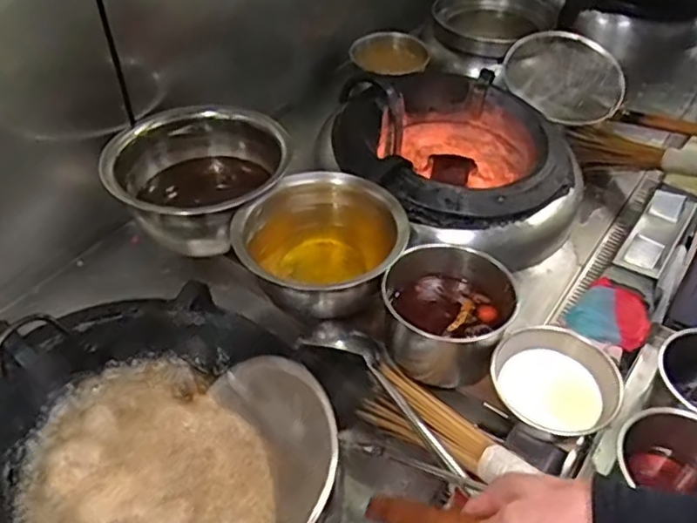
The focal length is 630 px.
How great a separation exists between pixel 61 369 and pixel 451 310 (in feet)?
1.837

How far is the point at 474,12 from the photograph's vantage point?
1.730 meters

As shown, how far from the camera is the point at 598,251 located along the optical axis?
121.8cm

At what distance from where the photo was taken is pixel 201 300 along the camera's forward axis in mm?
948

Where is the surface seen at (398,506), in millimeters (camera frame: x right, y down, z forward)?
(46, 224, 574)

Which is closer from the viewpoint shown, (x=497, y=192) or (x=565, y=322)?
(x=565, y=322)

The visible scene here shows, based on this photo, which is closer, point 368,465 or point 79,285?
point 368,465

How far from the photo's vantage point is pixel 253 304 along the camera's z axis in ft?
3.684

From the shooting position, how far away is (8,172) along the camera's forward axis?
1.075 metres

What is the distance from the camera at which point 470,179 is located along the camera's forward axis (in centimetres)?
149.5

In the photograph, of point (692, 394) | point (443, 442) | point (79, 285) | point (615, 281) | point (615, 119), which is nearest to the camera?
point (443, 442)

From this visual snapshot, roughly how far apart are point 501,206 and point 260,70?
71.8 centimetres

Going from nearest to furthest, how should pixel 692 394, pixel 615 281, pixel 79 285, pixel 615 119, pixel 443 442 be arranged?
pixel 443 442
pixel 692 394
pixel 615 281
pixel 79 285
pixel 615 119

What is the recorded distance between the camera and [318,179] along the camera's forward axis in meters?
1.021

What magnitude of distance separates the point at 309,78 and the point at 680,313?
130.7 cm

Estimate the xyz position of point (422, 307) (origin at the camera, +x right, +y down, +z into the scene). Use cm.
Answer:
(11.1, 6.8, 93.1)

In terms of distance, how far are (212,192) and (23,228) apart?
0.338 meters

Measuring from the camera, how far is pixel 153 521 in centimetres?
72.9

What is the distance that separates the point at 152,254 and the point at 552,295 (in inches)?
29.83

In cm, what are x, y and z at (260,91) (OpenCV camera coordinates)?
(-21.5, -41.4, 152.0)

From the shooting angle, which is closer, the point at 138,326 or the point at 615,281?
the point at 138,326

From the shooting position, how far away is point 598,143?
132.4 centimetres

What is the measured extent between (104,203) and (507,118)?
83.2cm
